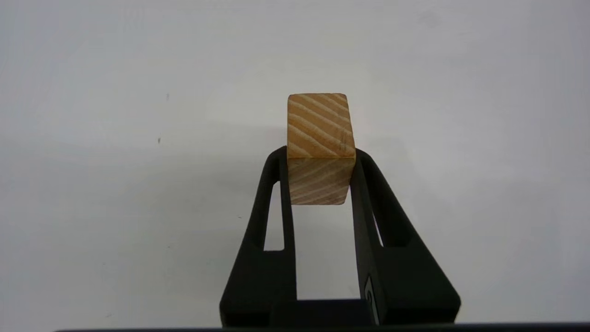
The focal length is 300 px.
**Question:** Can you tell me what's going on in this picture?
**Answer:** A black gripper is holding a light wooden block with visible grain above a plain, pale surface.

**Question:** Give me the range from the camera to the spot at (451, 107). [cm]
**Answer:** 20.8

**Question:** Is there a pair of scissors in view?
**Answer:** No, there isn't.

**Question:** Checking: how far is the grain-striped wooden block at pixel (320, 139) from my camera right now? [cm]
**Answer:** 11.9

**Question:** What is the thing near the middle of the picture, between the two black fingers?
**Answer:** A wooden block

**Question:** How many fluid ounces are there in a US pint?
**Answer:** There are 16 US fluid ounces in a US pint.

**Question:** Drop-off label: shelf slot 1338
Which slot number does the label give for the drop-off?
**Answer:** The label gives slot 1338.

